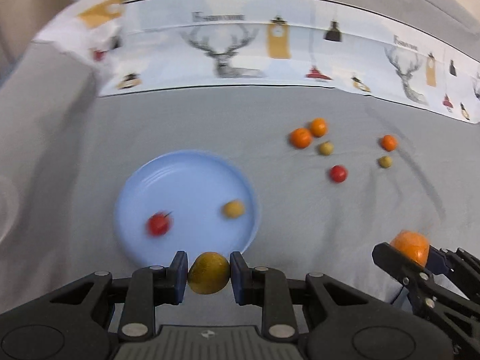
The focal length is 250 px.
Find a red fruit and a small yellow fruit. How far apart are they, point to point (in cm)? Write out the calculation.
Red fruit: at (159, 224), depth: about 32.1 cm
Small yellow fruit: at (233, 209), depth: about 33.9 cm
Gap across the image: about 9.9 cm
Depth gap = 33.9 - 32.1 = 1.8 cm
Total distance = sqrt(gap across the image^2 + depth gap^2) = sqrt(9.9^2 + 1.8^2) = 10.1 cm
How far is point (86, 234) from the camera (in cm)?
33.1
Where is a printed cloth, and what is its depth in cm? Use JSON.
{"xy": [234, 52], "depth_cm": 56.5}
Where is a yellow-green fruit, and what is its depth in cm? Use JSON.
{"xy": [208, 277], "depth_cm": 13.3}
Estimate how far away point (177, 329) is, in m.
0.061
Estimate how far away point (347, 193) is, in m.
0.381
